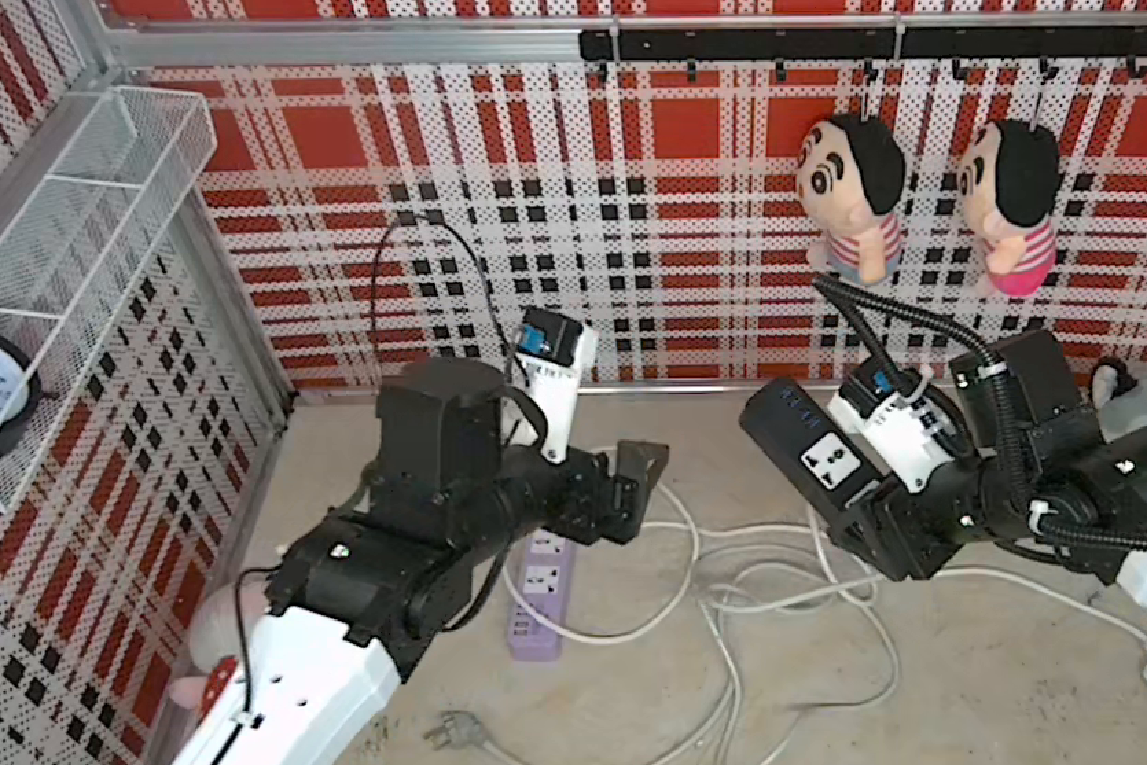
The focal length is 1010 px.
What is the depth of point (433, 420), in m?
0.521
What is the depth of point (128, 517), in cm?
97.6
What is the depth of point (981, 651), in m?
1.011
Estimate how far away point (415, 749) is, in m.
0.944
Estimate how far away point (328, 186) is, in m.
1.055
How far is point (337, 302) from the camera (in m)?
1.180
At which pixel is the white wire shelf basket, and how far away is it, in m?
(136, 161), 0.902 m
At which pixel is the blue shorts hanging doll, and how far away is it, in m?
(850, 173), 0.926 m
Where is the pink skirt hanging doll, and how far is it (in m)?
(1010, 183), 0.942 m
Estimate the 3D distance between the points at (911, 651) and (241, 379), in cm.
83.3
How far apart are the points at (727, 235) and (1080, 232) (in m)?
0.393
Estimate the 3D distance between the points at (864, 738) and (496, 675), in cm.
36.2
